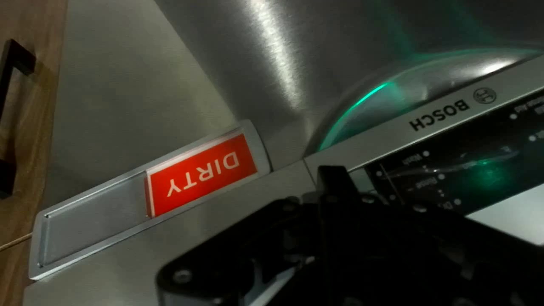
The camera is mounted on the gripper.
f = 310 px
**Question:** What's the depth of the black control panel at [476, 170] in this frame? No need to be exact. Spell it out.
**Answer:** Seven inches.

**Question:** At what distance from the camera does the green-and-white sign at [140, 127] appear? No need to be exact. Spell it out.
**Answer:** No green-and-white sign visible.

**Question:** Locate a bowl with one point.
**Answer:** No bowl visible.

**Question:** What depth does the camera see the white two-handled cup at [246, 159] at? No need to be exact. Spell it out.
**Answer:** Can't see any white two-handled cup.

